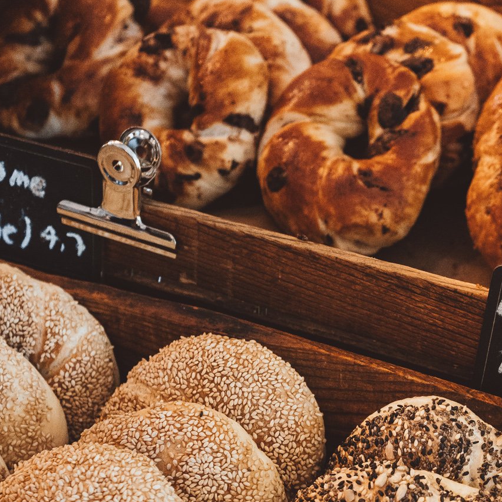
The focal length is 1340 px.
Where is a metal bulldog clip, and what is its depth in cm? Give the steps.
Pixel: (123, 195)
Edge pixels: (118, 240), (131, 129)
Size in the image = √((131 - 118)² + (240 - 129)²) = 112 px
Actual size ≈ 5.3 cm
Distance from the camera = focal length × actual size / size in the image = 1340 × 5.3 / 112 = 63.4 cm
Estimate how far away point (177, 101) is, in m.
0.743
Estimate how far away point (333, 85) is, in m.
0.701
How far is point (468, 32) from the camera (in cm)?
74.6
